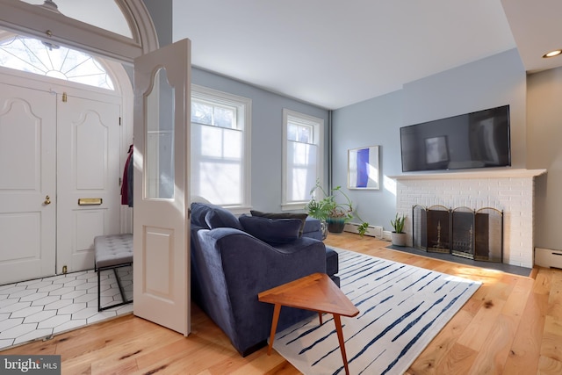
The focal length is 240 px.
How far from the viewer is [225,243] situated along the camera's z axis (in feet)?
4.50

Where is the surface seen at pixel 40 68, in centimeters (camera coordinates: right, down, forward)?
(-264, -131, 265)

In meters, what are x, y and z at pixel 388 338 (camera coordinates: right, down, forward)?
(0.74, 1.04, 1.66)

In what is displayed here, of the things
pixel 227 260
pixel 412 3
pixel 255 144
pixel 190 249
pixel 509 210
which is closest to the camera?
pixel 227 260

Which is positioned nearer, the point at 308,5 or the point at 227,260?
the point at 227,260

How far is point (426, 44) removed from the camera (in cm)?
299

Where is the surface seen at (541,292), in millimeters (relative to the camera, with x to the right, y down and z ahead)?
(2546, 1022, 2361)

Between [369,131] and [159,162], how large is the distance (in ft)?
13.7

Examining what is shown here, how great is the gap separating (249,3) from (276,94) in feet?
7.59

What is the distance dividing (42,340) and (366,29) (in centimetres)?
394

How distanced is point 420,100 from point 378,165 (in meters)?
1.31

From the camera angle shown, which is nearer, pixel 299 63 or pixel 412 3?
pixel 412 3

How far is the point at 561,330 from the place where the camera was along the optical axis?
172cm

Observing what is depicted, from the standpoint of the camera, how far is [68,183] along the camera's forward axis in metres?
2.78

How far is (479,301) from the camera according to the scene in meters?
2.19

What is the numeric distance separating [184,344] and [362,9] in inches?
128

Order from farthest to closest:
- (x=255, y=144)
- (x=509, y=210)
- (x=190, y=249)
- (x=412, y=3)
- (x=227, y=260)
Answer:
(x=255, y=144) > (x=509, y=210) > (x=412, y=3) > (x=190, y=249) > (x=227, y=260)

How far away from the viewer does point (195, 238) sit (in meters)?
1.72

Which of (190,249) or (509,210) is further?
(509,210)

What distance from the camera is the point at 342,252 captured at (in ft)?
12.4

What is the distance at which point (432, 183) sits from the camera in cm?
382

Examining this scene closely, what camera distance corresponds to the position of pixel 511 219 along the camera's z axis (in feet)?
10.3

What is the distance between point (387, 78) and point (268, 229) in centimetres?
356
